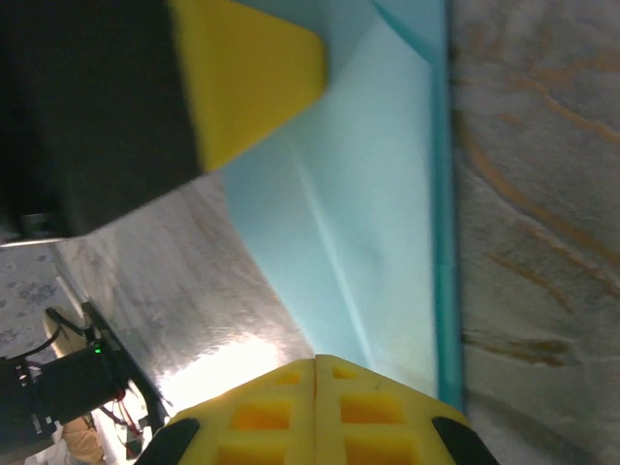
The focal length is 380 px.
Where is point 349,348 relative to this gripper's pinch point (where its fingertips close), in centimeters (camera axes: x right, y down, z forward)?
(1.1, 0.1, 2.6)

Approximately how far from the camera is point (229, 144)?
0.264 feet

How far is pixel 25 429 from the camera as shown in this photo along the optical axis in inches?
12.57

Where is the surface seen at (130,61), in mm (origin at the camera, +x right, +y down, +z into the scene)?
(-33, -32, 69)

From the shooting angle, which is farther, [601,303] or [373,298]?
[373,298]

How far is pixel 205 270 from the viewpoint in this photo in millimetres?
184

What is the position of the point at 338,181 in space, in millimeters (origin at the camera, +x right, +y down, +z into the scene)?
(7, -14, 104)

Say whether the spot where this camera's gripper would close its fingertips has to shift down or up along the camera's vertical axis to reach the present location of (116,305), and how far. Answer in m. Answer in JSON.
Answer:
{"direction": "down", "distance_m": 0.032}

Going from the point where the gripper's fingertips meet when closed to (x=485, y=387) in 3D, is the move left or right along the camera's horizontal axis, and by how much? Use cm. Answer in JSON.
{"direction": "right", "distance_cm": 3.9}

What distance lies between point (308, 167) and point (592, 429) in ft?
0.291

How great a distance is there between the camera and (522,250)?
0.073 meters

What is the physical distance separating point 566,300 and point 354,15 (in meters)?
0.076

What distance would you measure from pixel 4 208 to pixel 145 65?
4.9 centimetres

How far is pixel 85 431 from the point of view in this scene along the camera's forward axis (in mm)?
804

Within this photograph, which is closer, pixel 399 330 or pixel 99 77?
pixel 99 77

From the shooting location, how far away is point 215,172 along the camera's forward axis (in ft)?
0.503

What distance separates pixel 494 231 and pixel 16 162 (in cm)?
10.4

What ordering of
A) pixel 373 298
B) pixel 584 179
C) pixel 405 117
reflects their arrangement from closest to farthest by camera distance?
pixel 584 179
pixel 405 117
pixel 373 298

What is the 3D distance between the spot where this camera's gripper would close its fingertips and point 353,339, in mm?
26

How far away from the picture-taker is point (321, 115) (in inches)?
4.05

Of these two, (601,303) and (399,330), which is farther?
(399,330)

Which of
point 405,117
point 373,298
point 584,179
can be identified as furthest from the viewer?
point 373,298

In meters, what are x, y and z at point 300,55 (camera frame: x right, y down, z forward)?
(-0.002, -0.041, 0.088)

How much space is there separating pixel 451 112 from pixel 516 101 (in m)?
0.012

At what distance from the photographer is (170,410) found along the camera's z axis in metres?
0.305

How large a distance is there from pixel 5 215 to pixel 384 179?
0.088m

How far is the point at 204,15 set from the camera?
69mm
